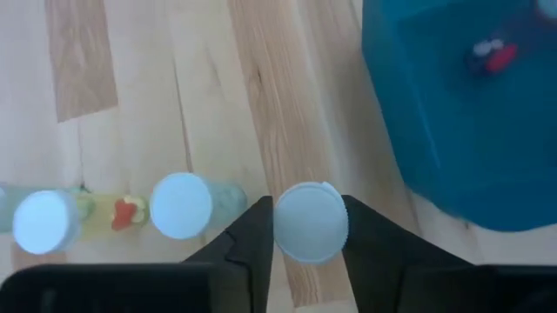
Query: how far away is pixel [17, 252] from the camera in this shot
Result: 0.184 m
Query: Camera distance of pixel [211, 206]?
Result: 0.111 m
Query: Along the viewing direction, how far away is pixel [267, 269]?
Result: 0.084 m
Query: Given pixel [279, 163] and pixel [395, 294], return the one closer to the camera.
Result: pixel [395, 294]
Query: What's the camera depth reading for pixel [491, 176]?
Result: 0.154 m
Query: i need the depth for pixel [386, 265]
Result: 0.067 m
